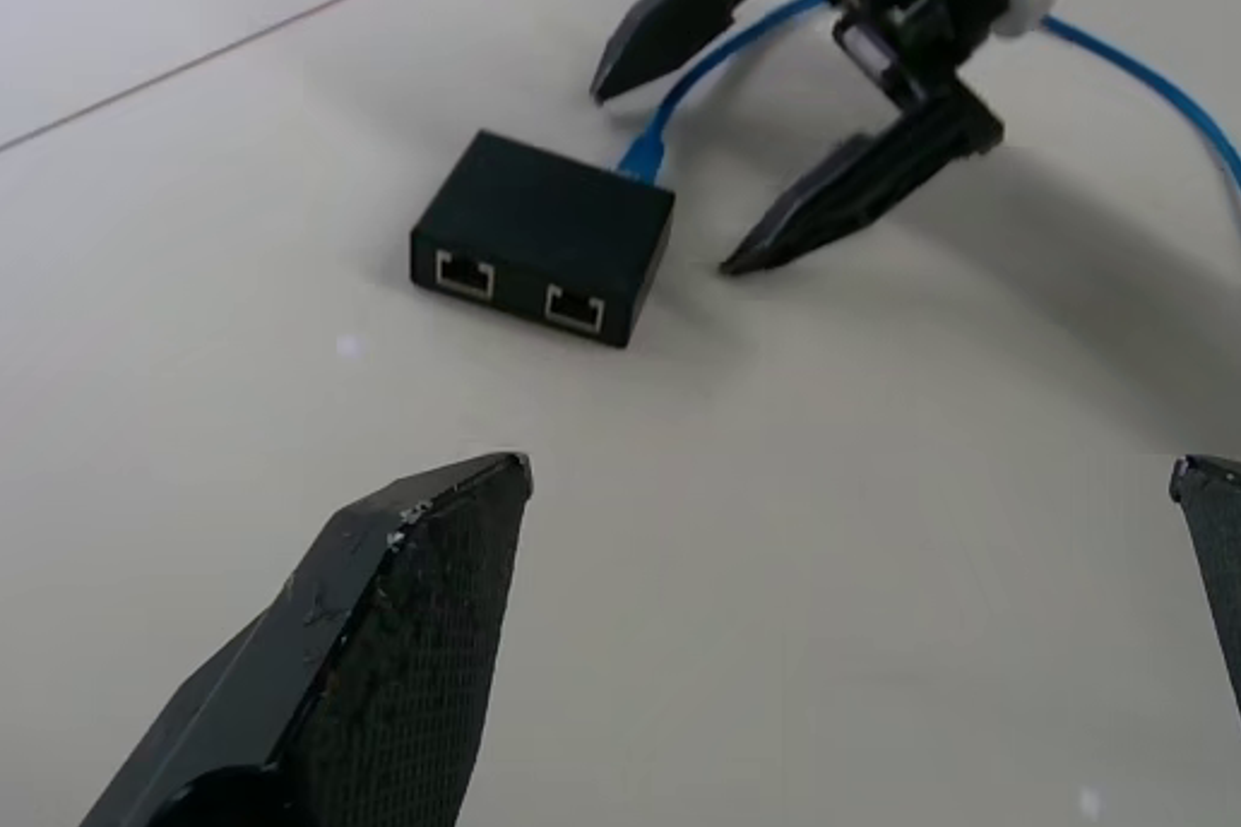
Seen from the camera, the small black box lies at a depth of 22.4 centimetres.
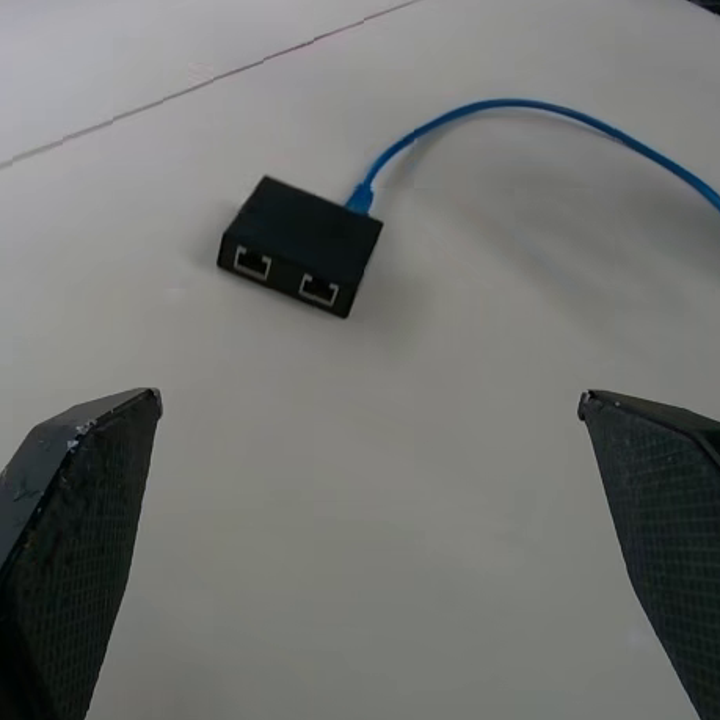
Seen from the camera, the small black box near (294,242) lies at a depth of 23.0 centimetres.
